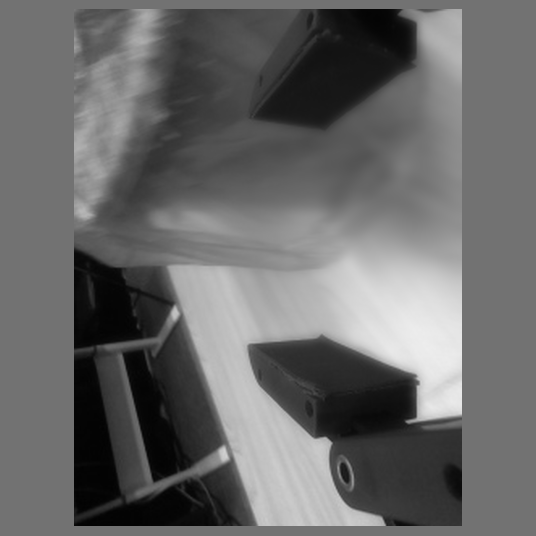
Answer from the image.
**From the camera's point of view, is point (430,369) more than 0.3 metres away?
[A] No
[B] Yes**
A

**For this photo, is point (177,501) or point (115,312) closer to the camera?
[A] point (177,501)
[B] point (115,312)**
A

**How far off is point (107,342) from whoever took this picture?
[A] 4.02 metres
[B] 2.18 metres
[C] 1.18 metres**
B

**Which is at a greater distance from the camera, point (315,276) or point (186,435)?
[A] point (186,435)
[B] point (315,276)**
A

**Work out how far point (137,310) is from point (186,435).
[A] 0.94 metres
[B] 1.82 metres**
A

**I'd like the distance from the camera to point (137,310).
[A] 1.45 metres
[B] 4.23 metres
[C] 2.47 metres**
C

